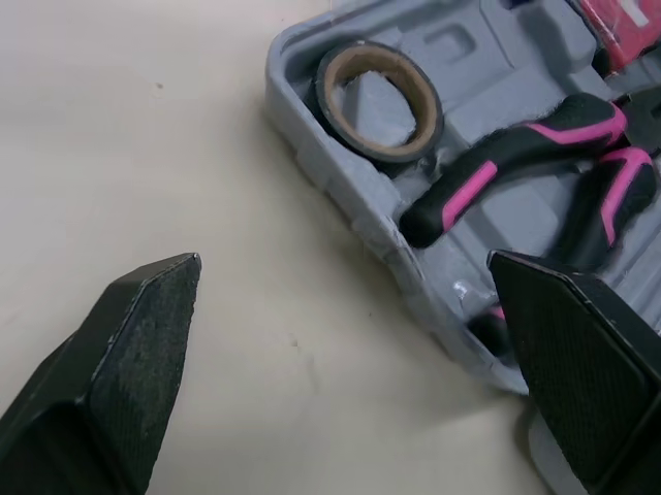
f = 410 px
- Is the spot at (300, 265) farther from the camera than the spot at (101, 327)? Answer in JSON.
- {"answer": true}
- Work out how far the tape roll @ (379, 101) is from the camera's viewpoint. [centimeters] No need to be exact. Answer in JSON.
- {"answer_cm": 12}
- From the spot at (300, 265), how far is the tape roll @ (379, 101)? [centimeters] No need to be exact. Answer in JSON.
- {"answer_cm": 5}
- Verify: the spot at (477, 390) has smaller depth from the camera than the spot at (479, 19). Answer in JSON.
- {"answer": true}
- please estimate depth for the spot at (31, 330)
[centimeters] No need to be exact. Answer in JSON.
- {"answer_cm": 10}
